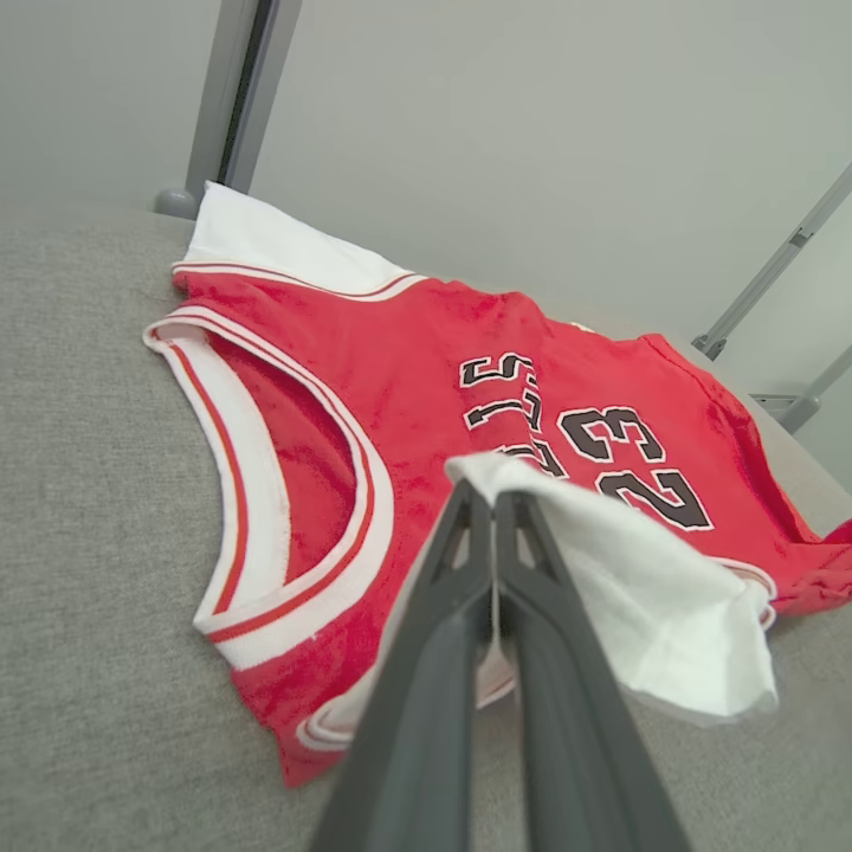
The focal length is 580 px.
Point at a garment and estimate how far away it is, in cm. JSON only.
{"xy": [365, 370], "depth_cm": 28.4}
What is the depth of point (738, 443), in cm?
45.4
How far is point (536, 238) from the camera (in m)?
0.856
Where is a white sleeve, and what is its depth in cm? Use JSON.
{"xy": [249, 234], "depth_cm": 32.6}
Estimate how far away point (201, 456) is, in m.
0.212
